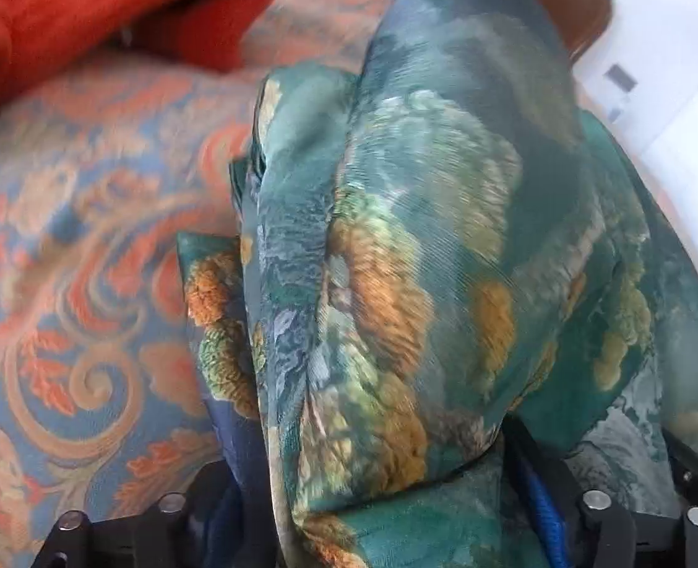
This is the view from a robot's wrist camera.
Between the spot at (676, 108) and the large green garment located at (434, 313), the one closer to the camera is the large green garment located at (434, 313).
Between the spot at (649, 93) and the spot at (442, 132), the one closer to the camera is the spot at (442, 132).
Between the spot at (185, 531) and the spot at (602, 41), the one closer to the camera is the spot at (185, 531).
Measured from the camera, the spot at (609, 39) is 1.23m away.
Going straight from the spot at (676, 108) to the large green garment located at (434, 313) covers 2.39m.
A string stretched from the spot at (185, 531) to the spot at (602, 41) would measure 2.08m.
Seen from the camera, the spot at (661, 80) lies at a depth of 1.29m.
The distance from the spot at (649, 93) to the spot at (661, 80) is 0.12m.
